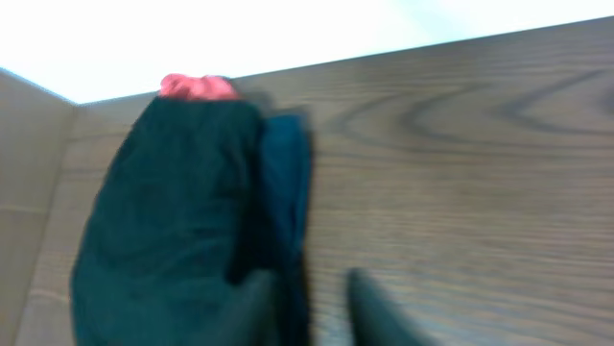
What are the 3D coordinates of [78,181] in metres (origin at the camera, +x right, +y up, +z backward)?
(-0.414, -0.014, -0.552)

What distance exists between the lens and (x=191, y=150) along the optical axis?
1.196 feet

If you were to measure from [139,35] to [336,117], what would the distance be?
0.276 m

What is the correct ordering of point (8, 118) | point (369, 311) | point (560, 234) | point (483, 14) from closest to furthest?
point (369, 311)
point (560, 234)
point (483, 14)
point (8, 118)

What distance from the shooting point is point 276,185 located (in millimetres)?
364

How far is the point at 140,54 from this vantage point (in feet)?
1.434

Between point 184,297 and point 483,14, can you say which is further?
point 483,14

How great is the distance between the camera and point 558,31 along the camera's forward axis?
1.162ft

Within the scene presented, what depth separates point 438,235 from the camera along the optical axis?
0.339 m

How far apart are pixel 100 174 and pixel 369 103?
1.546ft

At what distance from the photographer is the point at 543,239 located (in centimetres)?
30.7

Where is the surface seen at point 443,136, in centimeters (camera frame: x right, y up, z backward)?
(15.8, 4.3, -36.5)

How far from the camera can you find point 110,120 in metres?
0.566

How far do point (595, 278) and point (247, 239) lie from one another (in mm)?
334

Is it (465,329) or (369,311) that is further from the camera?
(465,329)

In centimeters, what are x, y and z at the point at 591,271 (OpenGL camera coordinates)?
(26.4, -9.2, -28.9)

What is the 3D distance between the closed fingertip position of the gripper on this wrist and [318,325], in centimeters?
29.4

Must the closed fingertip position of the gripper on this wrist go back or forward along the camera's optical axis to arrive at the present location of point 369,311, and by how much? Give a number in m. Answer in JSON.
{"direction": "back", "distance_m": 0.027}

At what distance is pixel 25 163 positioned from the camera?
1.716 feet

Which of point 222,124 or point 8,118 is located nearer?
point 222,124

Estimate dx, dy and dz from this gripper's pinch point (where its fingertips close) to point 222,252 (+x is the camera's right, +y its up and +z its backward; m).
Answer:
(-0.085, -0.044, -0.211)

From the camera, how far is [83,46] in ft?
1.394

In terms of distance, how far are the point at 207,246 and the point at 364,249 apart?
0.173 m

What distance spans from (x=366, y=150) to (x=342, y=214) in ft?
0.283

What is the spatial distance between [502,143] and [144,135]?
17.33 inches

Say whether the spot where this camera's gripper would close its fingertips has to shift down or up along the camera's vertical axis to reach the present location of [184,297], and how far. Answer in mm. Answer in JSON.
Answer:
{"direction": "down", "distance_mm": 88}

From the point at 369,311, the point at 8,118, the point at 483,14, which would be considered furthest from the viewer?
the point at 8,118
